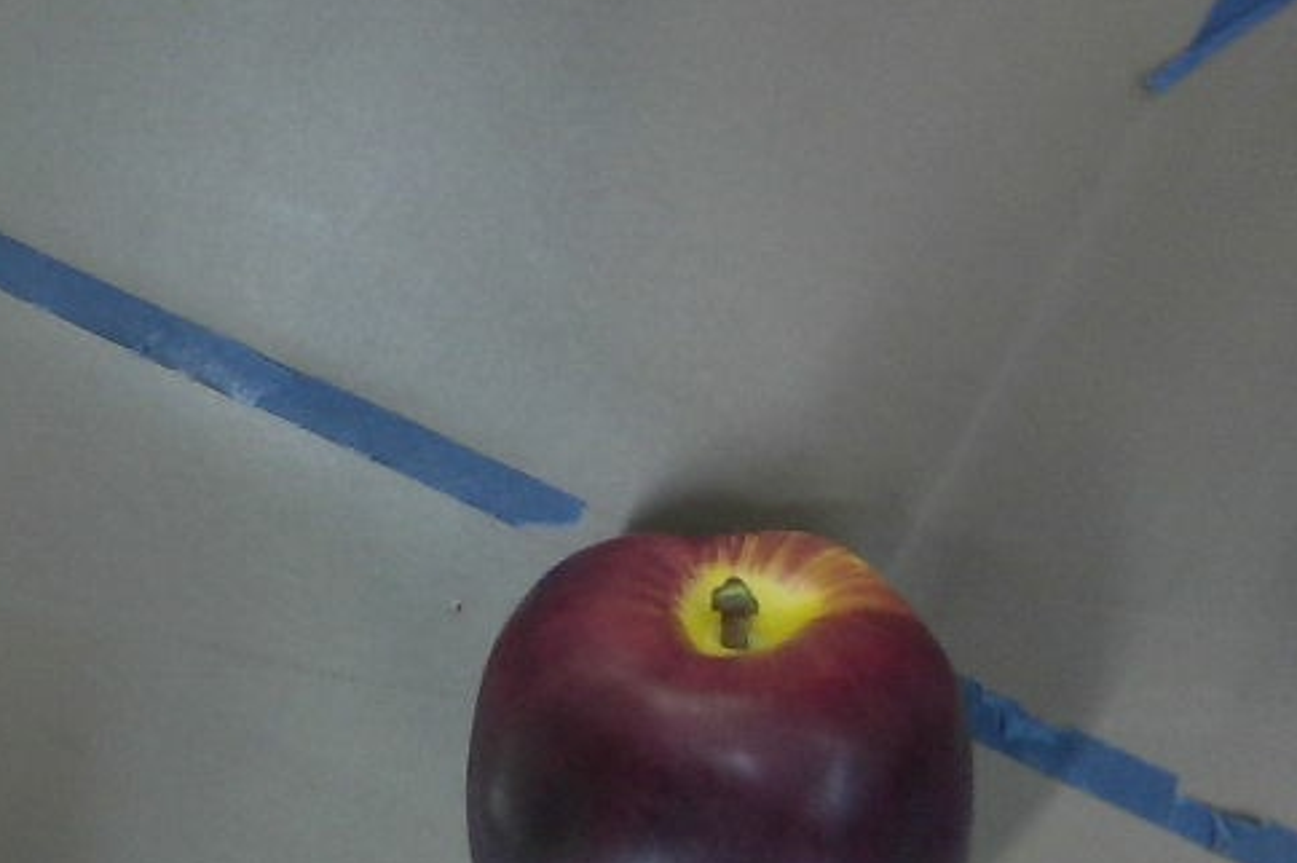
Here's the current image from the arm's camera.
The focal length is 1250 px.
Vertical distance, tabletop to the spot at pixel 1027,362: 0.0 in
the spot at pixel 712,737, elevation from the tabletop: 2.3 in
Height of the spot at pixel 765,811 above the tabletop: 2.4 in
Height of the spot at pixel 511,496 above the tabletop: 0.0 in
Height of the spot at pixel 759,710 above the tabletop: 2.1 in
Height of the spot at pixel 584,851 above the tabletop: 2.5 in
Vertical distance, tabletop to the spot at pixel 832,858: 2.4 in
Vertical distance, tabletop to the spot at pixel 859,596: 1.1 in
